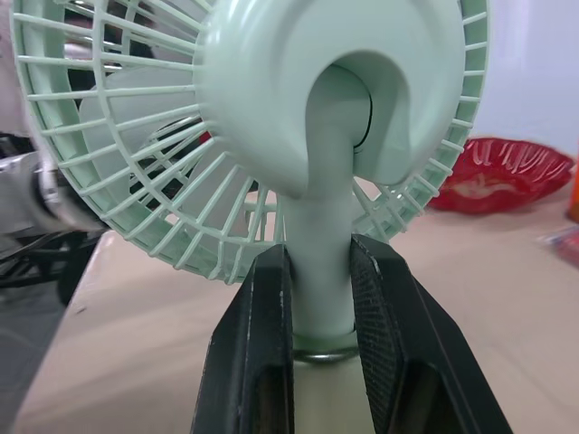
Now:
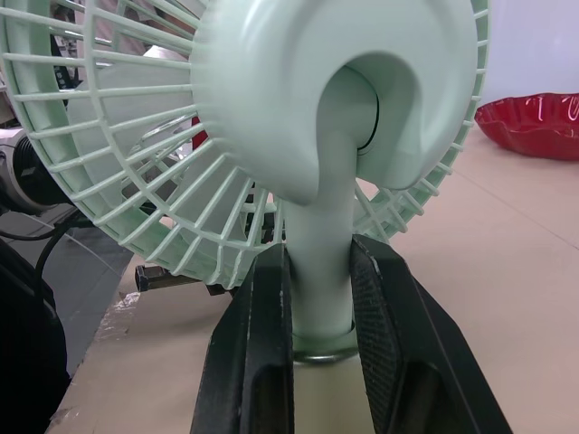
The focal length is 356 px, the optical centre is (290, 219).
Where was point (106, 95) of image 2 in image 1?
moved
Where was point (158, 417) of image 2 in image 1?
out of view
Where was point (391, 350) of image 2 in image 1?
on the gripper
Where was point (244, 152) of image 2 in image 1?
moved
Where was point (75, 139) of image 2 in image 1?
moved
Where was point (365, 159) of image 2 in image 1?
on the gripper
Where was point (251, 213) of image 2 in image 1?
moved
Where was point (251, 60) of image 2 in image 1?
moved
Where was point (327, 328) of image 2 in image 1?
moved
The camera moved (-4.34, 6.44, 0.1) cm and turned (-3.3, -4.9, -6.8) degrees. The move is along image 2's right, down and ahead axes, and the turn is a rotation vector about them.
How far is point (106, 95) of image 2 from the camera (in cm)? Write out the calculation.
In image 1: it moved, so can't triangulate
Estimated depth ~ 8.3 cm
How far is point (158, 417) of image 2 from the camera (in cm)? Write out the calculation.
In image 1: out of view, so can't triangulate
Estimated depth ~ 16.2 cm
